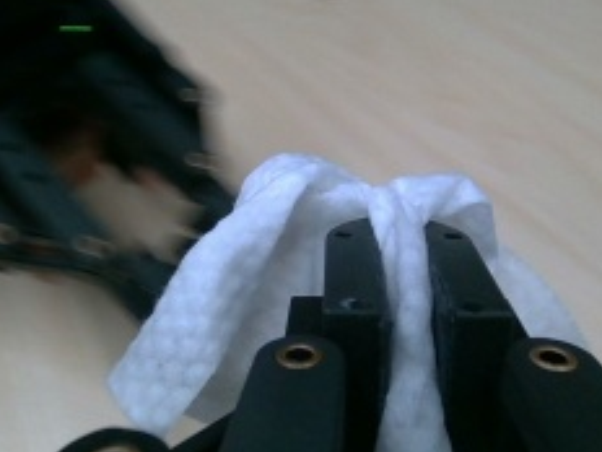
Tell me the distance between the camera and the surface at column 354, row 203. Use a full sentence.

Along the camera's viewing axis, the surface at column 354, row 203 is 9.5 cm out.

The surface at column 260, row 133: how much farther than the surface at column 133, row 35? Use a full sentence.

Seen from the camera, the surface at column 260, row 133 lies further off than the surface at column 133, row 35 by about 10.7 cm.

Depth estimate for the surface at column 502, row 339, please. Use a full sentence.

Measured from the camera, the surface at column 502, row 339 is 7.1 cm away.

